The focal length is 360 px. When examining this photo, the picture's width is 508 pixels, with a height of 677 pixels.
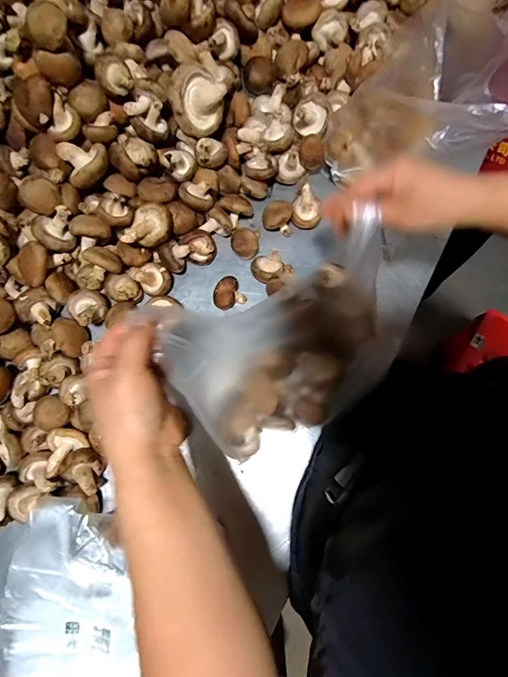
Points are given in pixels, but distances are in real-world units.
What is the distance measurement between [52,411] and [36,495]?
9.4cm

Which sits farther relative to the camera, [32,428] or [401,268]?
[401,268]

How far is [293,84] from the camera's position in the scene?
52.7 centimetres

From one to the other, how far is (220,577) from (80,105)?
515mm

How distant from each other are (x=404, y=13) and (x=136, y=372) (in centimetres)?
68.9

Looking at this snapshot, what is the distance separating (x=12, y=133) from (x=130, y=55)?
0.18 m

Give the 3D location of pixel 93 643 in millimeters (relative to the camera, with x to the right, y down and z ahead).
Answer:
(-174, 330, 392)

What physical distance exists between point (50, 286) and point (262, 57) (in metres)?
0.45

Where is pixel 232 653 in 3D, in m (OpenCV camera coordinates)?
(-0.013, 0.192, 0.221)

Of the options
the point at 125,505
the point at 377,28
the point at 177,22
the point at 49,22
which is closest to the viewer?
the point at 125,505

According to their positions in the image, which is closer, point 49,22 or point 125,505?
point 125,505

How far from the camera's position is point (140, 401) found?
0.25 metres

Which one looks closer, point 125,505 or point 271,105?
point 125,505

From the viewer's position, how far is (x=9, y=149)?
470 mm

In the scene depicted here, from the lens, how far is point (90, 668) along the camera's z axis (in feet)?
1.28

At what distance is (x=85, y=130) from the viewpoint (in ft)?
1.41

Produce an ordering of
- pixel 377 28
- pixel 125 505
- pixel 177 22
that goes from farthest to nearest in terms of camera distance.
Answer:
1. pixel 377 28
2. pixel 177 22
3. pixel 125 505

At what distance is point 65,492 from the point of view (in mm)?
429

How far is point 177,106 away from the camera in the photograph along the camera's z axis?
0.45 m

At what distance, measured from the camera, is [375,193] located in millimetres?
325

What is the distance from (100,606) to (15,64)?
2.023 feet

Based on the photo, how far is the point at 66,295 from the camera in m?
0.47

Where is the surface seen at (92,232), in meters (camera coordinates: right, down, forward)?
(-0.200, -0.131, 0.449)
